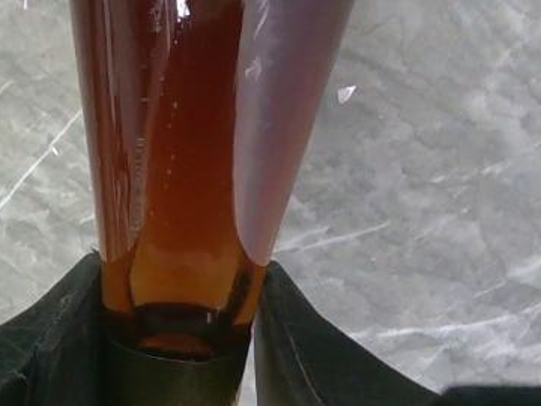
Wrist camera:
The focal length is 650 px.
Input: Distance from the point at 78,8 to the point at 128,277, in mm? Leave out the unit.
Output: 50
Input: Distance from the point at 175,343 to the point at 123,42, in mm? Leave out the unit.
Output: 56
Input: Distance from the point at 238,77 to the point at 538,260, in mm? Leave out the unit.
Output: 187
Input: I want to know how far the point at 175,343 is from the camera. Measure in mm. Leave out the unit.
Output: 124
Input: Depth to the point at 238,77, please. Measure in mm. Leave out the unit.
Output: 108
Input: how far away is the point at 78,8 from the camera in this shot
Measure in mm. Leave out the unit.
Output: 109
Input: Camera-to-point at 319,370 range, in mm? Leave out the unit.
Output: 83
